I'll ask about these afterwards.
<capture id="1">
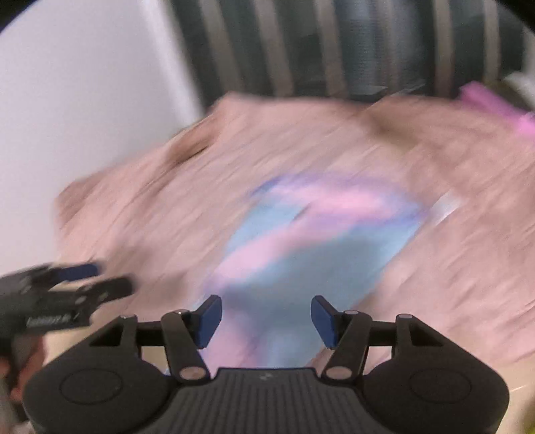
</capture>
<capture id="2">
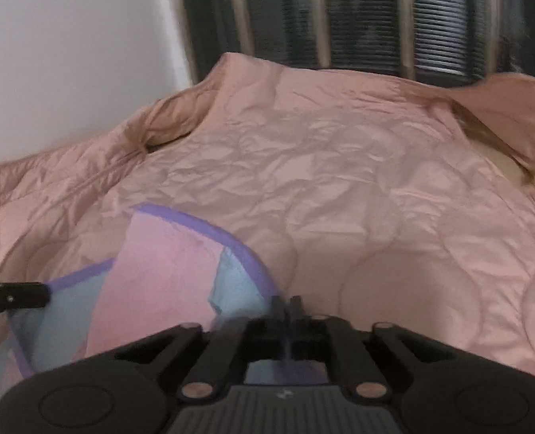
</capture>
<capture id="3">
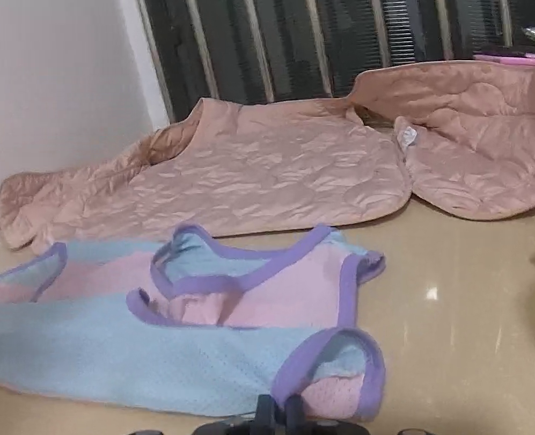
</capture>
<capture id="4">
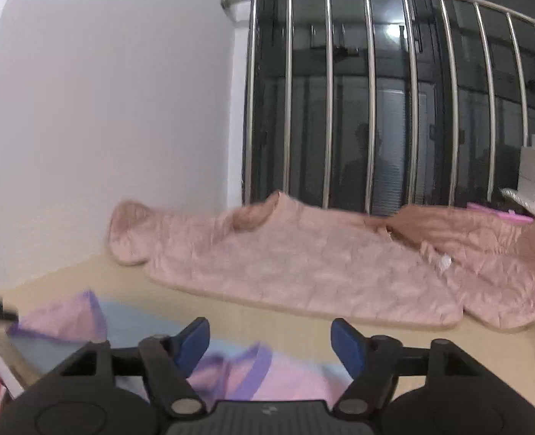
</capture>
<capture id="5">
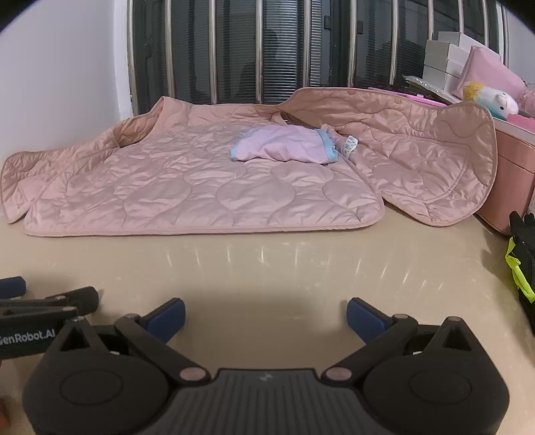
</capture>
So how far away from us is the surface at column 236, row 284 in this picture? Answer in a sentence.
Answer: Along the camera's viewing axis, the surface at column 236, row 284 is 18.1 cm out.
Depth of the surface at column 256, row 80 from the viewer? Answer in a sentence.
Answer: The camera is separated from the surface at column 256, row 80 by 60.1 cm.
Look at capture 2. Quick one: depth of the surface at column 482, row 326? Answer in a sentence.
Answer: In camera coordinates, the surface at column 482, row 326 has a depth of 12.4 cm.
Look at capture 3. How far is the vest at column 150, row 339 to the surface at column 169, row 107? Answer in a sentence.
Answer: The estimated distance from the surface at column 169, row 107 to the vest at column 150, row 339 is 89.1 cm.
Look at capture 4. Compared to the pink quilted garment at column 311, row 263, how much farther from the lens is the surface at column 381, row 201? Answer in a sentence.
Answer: The depth of the surface at column 381, row 201 exceeds that of the pink quilted garment at column 311, row 263 by 35.5 cm.
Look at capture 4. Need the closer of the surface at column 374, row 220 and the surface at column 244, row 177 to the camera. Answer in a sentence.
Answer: For the surface at column 374, row 220 versus the surface at column 244, row 177, closer to the camera is the surface at column 374, row 220.
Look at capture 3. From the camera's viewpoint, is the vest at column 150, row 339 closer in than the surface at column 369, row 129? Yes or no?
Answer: yes
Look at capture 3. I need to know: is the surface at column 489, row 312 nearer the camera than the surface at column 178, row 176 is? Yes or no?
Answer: yes
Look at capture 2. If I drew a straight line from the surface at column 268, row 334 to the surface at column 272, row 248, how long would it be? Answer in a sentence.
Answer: The vector from the surface at column 268, row 334 to the surface at column 272, row 248 has a length of 10.8 cm.
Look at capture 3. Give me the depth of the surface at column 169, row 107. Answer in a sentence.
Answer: Seen from the camera, the surface at column 169, row 107 lies at a depth of 99.8 cm.
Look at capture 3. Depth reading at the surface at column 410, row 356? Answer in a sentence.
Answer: The camera is separated from the surface at column 410, row 356 by 19.4 cm.
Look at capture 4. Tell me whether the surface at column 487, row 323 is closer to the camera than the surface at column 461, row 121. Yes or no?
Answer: yes
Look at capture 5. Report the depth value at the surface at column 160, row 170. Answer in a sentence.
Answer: The camera is separated from the surface at column 160, row 170 by 34.4 cm.
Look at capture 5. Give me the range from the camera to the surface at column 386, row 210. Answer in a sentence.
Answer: Looking through the camera, the surface at column 386, row 210 is about 26.6 cm away.
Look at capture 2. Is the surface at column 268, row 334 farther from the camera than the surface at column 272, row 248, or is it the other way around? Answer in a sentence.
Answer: Of the surface at column 268, row 334 and the surface at column 272, row 248, the camera is farther from the surface at column 272, row 248.
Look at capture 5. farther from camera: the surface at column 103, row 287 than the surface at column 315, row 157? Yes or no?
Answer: no
